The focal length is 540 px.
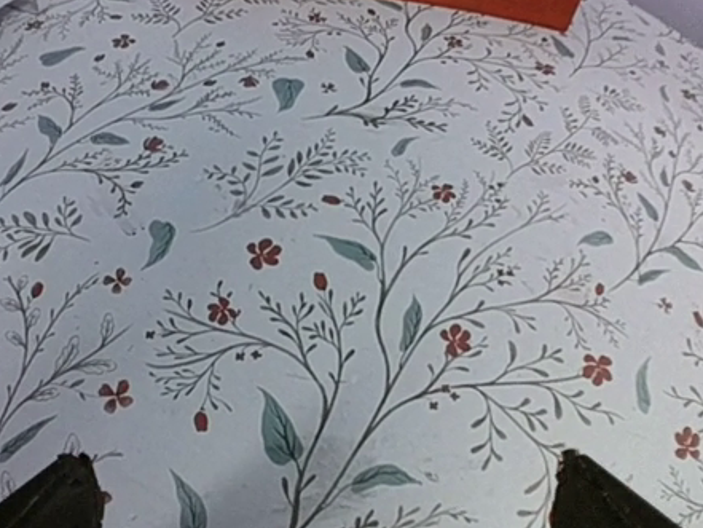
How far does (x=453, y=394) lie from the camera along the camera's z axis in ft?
0.74

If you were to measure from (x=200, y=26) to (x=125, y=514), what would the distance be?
314mm

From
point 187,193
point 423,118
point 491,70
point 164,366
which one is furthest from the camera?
point 491,70

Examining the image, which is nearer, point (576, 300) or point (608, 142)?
point (576, 300)

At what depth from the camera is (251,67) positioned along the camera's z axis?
12.86 inches

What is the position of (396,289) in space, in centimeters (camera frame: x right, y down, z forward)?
(2.0, 1.2, 25.0)

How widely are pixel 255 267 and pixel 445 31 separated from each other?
0.26 metres

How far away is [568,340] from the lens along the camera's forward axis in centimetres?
24.9

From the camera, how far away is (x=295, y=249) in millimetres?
253

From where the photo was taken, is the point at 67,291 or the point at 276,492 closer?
the point at 276,492

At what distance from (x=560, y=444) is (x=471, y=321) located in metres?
0.07

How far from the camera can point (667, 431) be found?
22.7cm

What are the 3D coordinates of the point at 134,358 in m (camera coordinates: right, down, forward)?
(-0.088, 0.040, 0.209)

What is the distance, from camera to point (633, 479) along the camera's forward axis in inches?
8.32

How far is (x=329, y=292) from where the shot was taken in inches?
9.57

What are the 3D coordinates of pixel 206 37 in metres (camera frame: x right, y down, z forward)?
(-0.099, -0.155, 0.341)

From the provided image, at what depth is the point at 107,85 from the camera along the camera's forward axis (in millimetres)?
299

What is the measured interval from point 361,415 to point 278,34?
0.27 meters

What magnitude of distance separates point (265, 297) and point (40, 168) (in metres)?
0.14

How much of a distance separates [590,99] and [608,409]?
24.7 centimetres

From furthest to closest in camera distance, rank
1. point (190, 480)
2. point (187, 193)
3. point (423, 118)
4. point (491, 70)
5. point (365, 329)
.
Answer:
point (491, 70) > point (423, 118) > point (187, 193) > point (365, 329) > point (190, 480)

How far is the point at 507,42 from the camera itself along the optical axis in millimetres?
400

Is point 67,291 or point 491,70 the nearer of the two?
point 67,291
